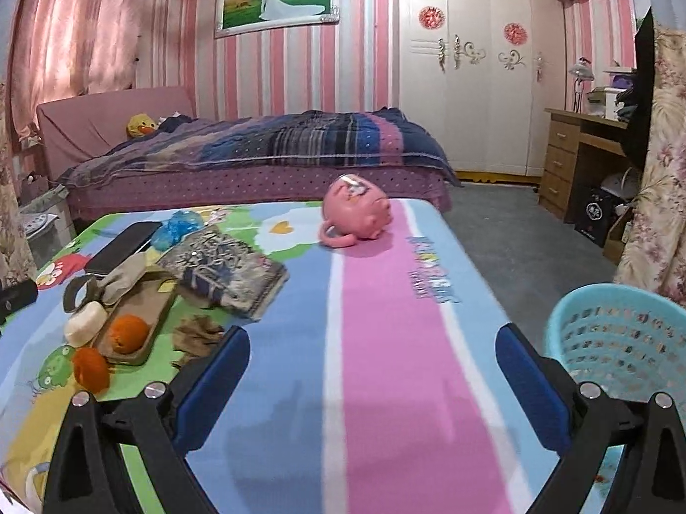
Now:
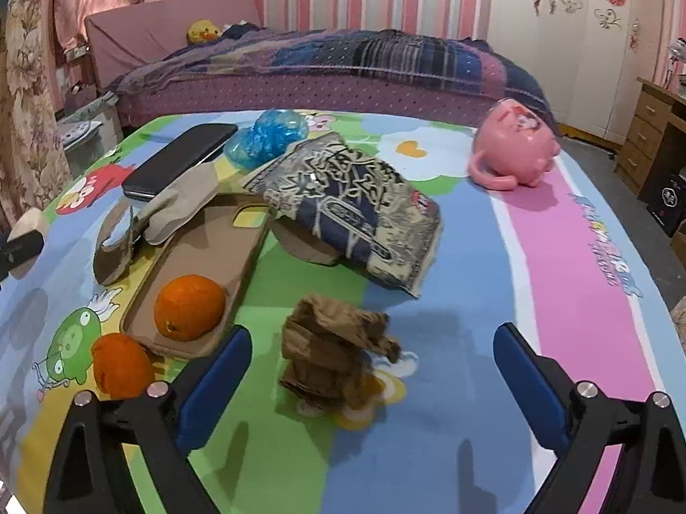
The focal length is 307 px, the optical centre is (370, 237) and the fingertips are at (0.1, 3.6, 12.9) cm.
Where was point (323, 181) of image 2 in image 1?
[198, 256]
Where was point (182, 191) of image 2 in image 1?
[125, 271]
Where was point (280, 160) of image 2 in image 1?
[176, 246]
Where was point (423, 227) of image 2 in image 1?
[263, 279]
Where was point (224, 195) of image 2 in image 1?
[152, 272]
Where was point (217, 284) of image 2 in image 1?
[145, 323]
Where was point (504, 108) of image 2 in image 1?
[339, 184]
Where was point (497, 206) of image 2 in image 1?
[335, 259]
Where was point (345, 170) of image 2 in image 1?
[213, 249]
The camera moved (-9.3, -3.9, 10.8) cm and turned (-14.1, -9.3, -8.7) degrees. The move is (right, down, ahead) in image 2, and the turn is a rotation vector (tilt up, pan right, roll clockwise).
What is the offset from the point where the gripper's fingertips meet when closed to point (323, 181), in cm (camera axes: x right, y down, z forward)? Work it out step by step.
In image 1: (198, 256)
Lens distortion: too large to triangulate
Estimated depth ≈ 17.7 cm
Right of the camera = (x - centre x) · depth / focal length = (323 - 370) · 17.7 / 307 = -2.7 cm
Down from the camera = (y - centre y) · depth / focal length = (181 - 237) · 17.7 / 307 = -3.2 cm
From the fingertips = (right, down, depth) - fingertips = (-2.7, -3.2, 17.7) - (0.1, 3.6, 12.9) = (-2.8, -6.8, 4.8) cm
Is that point where the fingertips would close? no
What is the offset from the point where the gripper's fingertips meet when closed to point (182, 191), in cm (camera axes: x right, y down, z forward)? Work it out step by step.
In image 1: (125, 271)
Lens distortion: too large to triangulate
Estimated depth ≈ 21.2 cm
Right of the camera ≈ -15.2 cm
Down from the camera ≈ -3.7 cm
From the fingertips = (right, down, depth) - fingertips = (-15.2, -3.7, 21.2) - (0.1, 3.6, 12.9) = (-15.3, -7.3, 8.3) cm
Is that point where the fingertips would close? no
